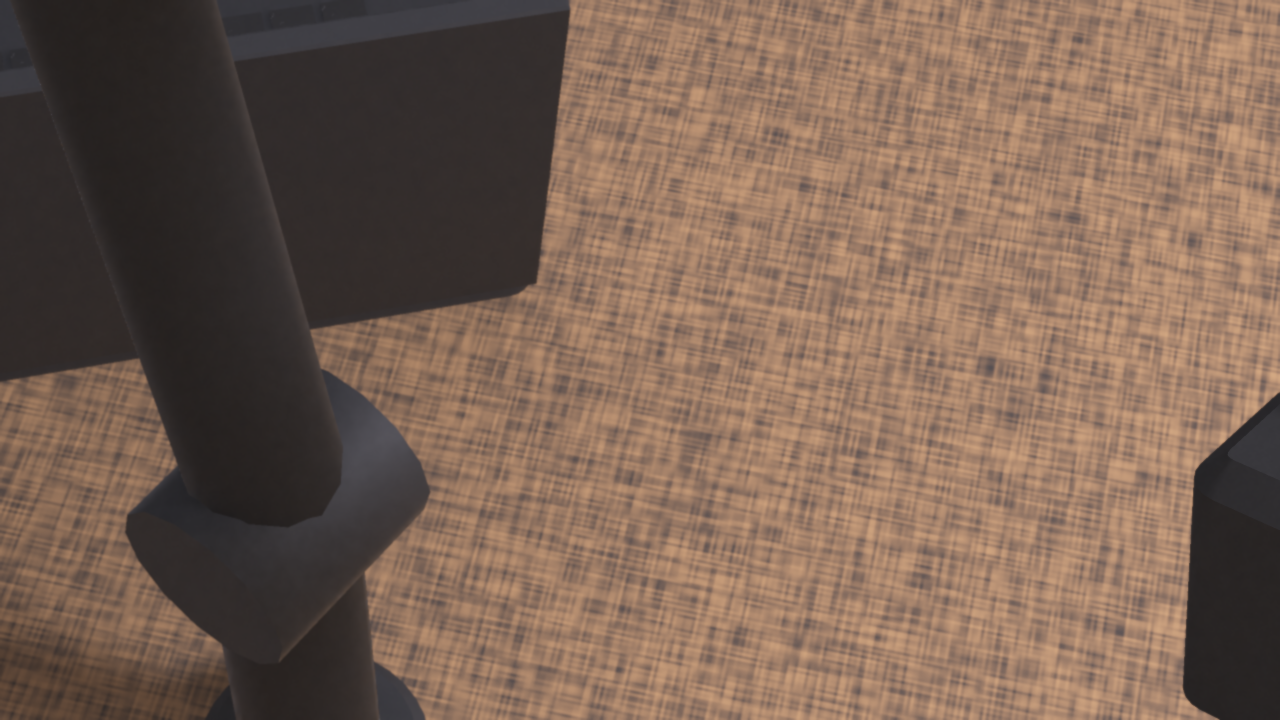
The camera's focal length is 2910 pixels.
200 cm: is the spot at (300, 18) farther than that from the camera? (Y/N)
N
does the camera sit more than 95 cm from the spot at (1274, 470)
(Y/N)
N
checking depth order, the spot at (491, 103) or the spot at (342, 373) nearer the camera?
spot at (491, 103)
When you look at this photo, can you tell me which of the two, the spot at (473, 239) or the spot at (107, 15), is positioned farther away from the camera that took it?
spot at (473, 239)
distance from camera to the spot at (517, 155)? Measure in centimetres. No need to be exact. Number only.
91
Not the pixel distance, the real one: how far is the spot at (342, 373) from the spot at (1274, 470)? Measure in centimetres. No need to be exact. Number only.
59
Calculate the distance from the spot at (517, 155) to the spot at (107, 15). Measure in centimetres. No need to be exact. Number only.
32
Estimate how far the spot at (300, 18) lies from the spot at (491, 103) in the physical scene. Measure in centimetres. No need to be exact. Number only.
22
